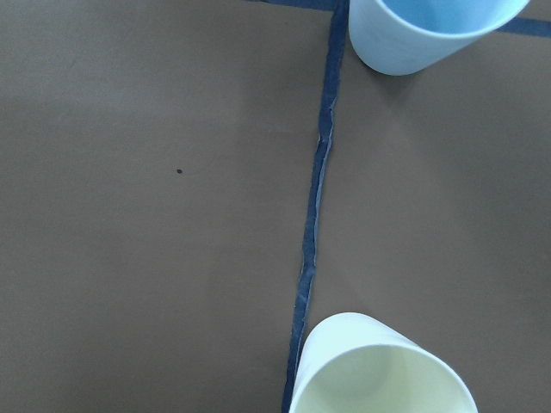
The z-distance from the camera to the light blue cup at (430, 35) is 158 millimeters.
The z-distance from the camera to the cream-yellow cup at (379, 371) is 238 millimeters.
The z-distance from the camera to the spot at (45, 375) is 244 millimeters.
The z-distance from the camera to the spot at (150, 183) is 242 millimeters.
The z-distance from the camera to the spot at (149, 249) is 242 millimeters.
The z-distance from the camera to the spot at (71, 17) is 242 millimeters.
